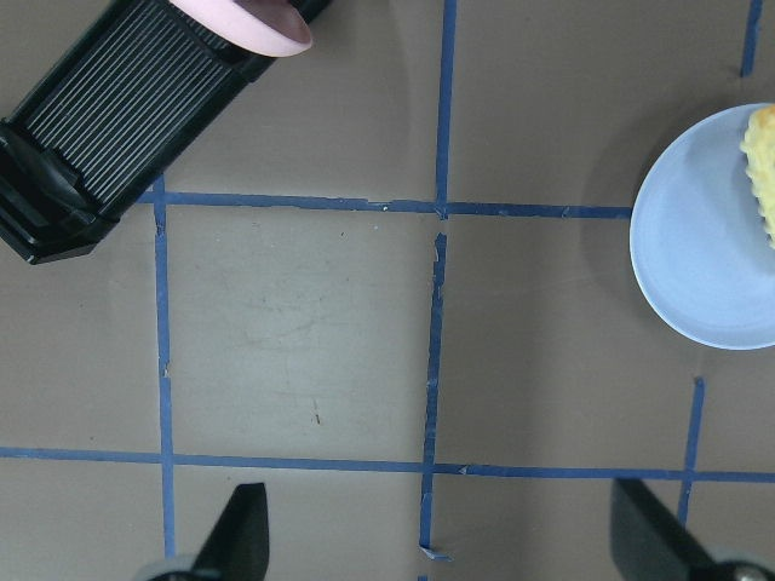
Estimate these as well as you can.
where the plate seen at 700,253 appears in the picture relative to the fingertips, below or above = above
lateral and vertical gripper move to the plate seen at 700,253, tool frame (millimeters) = 249 right; 54 up
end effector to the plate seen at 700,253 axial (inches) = 13
